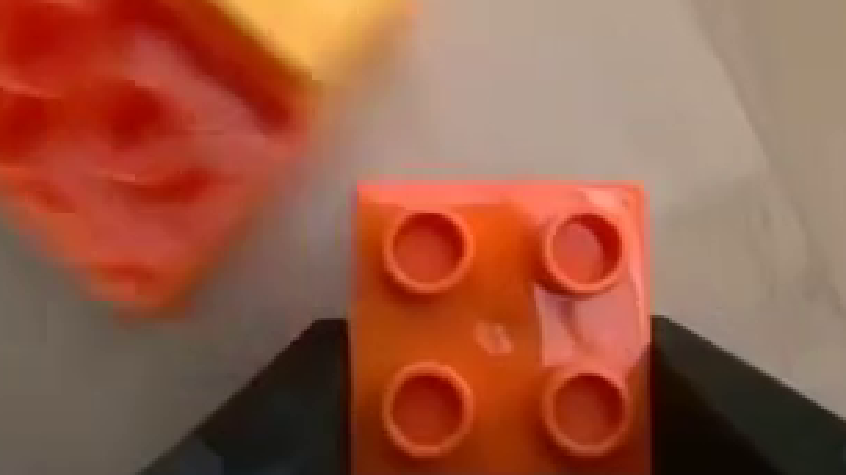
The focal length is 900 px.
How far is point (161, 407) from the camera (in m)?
0.12
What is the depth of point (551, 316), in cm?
9.2
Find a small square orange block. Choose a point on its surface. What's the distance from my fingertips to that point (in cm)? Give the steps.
Where the fingertips would meet: pixel (486, 375), depth ≈ 10.9 cm
Small square orange block: pixel (504, 324), depth ≈ 9.2 cm
Forward = object depth - fingertip depth = 9.2 - 10.9 = -1.7 cm
Right of the fingertips ≈ 0.0 cm
Down from the fingertips ≈ -0.8 cm
Straight-line distance = sqrt(forward^2 + right^2 + down^2) = sqrt((-1.7)^2 + 0.0^2 + (-0.8)^2) = 1.9 cm
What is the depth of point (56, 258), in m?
0.12
